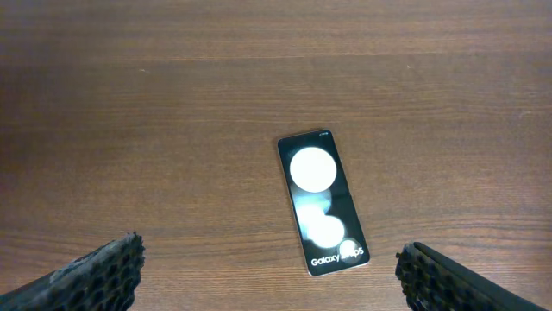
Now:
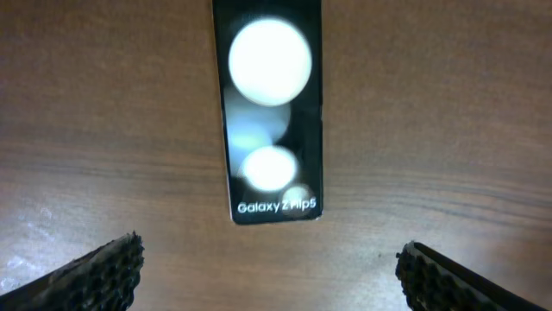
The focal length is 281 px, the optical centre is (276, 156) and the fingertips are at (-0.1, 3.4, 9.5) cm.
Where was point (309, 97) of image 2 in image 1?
[339, 183]
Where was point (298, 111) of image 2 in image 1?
[335, 192]
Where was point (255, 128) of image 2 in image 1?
[312, 206]
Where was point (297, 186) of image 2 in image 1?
[347, 239]
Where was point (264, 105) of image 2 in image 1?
[314, 192]
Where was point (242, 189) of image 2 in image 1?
[312, 248]
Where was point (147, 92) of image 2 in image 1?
[246, 197]
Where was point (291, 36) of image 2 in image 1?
[322, 154]
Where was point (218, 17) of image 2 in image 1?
[281, 151]
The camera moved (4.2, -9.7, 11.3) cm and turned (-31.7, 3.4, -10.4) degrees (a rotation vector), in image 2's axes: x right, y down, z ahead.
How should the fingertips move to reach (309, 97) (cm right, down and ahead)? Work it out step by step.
Match in image 1: (339, 183)
Lens distortion: small
Corrected for the turn = (339, 183) rotated by (31.7, -3.4, 10.4) degrees = (335, 30)
Disparity in y = 30 - 97 = -67 px
Pixels from centre = 30 - 156 = -126 px
Depth = (focal length × move down - pixels from centre × move ahead) / disparity = (281 × (-9.7) - (-126) × 11.3) / (-67) = (-2725.7 - (-1423.8)) / (-67) = -1301.9 / (-67) = 19.4 cm
Right of the camera = (x - centre x) × depth / focal length = (309 - 276) × 19.4 / 281 = 2.3 cm
Down from the camera = (y - centre y) × depth / focal length = (97 - 156) × 19.4 / 281 = -4.1 cm
From the fingertips = (right, down, depth) - fingertips = (2.3, -4.1, 19.4) - (-0.1, 3.4, 9.5) = (2.4, -7.5, 9.9) cm
If I closed now, would that point be between the fingertips? no
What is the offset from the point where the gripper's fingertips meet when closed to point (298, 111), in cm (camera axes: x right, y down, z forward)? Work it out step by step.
Match in image 1: (335, 192)
Lens distortion: small
Corrected for the turn = (335, 192) rotated by (31.7, -3.4, 10.4) degrees = (328, 40)
Disparity in y = 40 - 111 = -71 px
Pixels from centre = 40 - 156 = -116 px
Depth = (focal length × move down - pixels from centre × move ahead) / disparity = (281 × (-9.7) - (-116) × 11.3) / (-71) = (-2725.7 - (-1310.8)) / (-71) = -1414.9 / (-71) = 19.9 cm
Right of the camera = (x - centre x) × depth / focal length = (298 - 276) × 19.9 / 281 = 1.6 cm
Down from the camera = (y - centre y) × depth / focal length = (111 - 156) × 19.9 / 281 = -3.2 cm
From the fingertips = (right, down, depth) - fingertips = (1.6, -3.2, 19.9) - (-0.1, 3.4, 9.5) = (1.7, -6.6, 10.4) cm
If I closed now, would that point be between the fingertips? no
